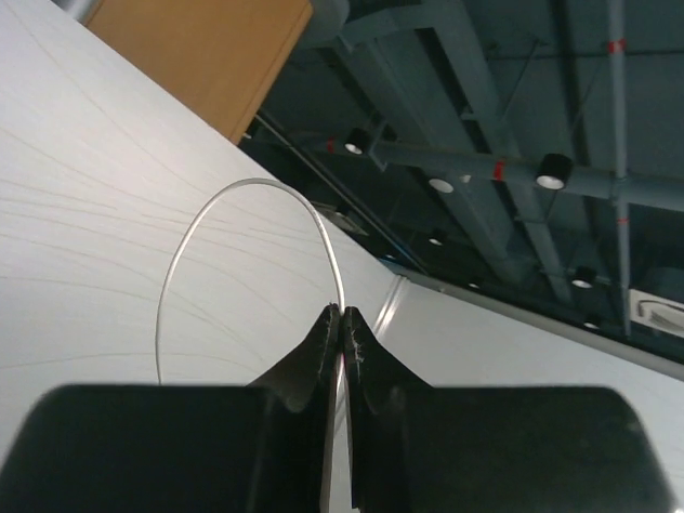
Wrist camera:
- distance camera the spot at pixel 492,449
- roughly 0.1 ft
- distance camera the spot at pixel 514,73
- roughly 9.4 ft
- distance camera the spot at pixel 579,280
- roughly 11.5 ft
- distance camera the spot at pixel 542,249
- roughly 13.6 ft
